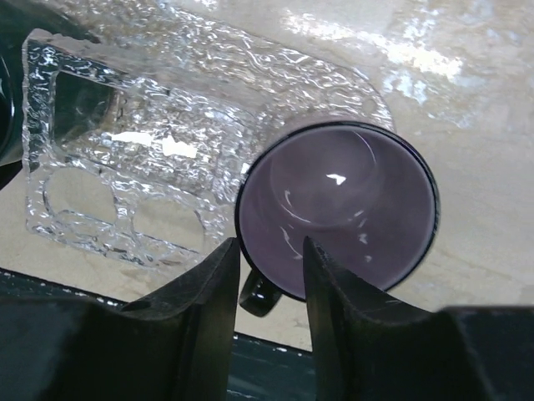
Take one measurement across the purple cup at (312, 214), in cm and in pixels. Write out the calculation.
Actual span: about 8.8 cm
Endpoints: (236, 231), (436, 188)
Span in the image = sqrt((436 - 236)^2 + (231 - 188)^2) = 205 px
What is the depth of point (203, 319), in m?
0.080
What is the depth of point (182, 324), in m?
0.063
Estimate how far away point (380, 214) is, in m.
0.185
